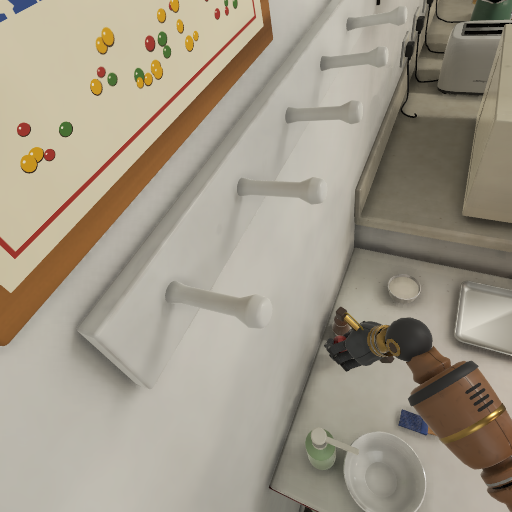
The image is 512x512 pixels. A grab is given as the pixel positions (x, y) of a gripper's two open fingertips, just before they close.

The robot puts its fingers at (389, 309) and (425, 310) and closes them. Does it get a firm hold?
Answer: No

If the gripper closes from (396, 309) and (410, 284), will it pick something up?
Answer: No

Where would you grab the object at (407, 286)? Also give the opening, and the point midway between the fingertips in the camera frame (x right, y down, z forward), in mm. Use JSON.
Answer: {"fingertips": [[386, 294], [421, 297]], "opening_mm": 90, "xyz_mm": [403, 108, 1016]}

